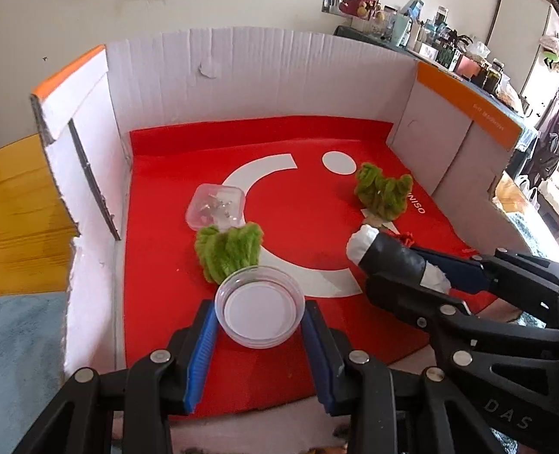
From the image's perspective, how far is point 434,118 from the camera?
20.7 centimetres

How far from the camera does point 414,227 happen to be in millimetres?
195

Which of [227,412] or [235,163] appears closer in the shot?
[227,412]

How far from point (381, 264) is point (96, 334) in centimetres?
14.6

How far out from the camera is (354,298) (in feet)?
0.479

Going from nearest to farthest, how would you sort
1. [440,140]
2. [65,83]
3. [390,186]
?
1. [65,83]
2. [390,186]
3. [440,140]

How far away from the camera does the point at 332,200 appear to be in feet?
0.660

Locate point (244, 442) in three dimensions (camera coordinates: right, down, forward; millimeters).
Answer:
(-13, 92, 85)

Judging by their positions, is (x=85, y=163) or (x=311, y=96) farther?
(x=311, y=96)

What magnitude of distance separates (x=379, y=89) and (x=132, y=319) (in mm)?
273

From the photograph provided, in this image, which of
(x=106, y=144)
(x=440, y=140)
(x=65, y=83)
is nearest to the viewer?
(x=65, y=83)

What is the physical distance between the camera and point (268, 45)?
0.171 metres

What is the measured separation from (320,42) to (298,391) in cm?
24.1

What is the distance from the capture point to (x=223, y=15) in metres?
0.819

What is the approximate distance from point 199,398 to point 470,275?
0.145 metres

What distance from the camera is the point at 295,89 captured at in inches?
8.07

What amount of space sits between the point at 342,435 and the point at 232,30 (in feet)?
0.836

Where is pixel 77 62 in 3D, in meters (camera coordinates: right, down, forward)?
(-0.100, -0.086, 0.085)

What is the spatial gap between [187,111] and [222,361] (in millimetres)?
181

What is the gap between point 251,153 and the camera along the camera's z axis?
0.222m

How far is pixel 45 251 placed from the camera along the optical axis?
0.457ft

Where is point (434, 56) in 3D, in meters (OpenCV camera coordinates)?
(0.749, -0.810, 0.904)

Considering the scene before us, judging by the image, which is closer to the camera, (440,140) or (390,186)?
(390,186)
